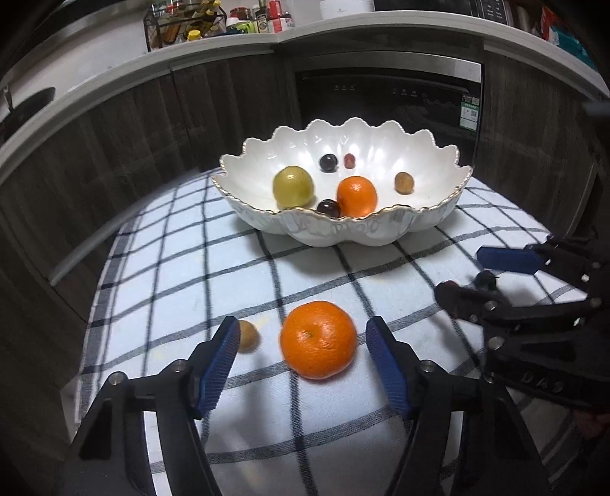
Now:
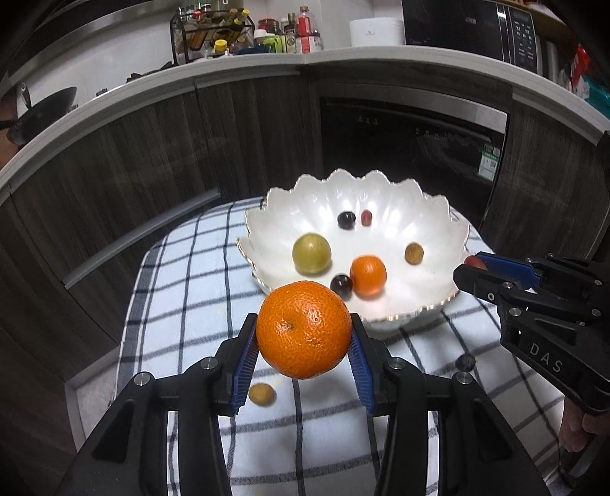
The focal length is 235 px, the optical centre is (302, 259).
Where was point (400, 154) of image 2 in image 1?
[380, 116]
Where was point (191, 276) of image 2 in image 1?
[168, 233]
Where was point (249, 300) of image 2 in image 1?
[229, 242]
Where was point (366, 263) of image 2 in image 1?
[353, 182]
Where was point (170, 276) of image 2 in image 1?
[147, 237]
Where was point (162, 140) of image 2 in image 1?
[140, 123]
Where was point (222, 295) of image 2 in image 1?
[200, 243]
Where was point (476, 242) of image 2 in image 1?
[468, 178]
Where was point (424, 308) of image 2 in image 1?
[426, 208]
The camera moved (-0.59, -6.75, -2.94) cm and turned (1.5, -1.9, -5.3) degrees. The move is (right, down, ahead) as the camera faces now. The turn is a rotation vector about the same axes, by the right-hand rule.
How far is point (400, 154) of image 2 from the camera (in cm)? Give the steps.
Same point in image 1: (380, 116)
Lens distortion: too large to triangulate
Depth by eye ~ 57.6 cm
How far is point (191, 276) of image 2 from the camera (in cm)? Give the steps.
Same point in image 1: (168, 233)
Lens distortion: too large to triangulate
Depth by eye ~ 31.2 cm
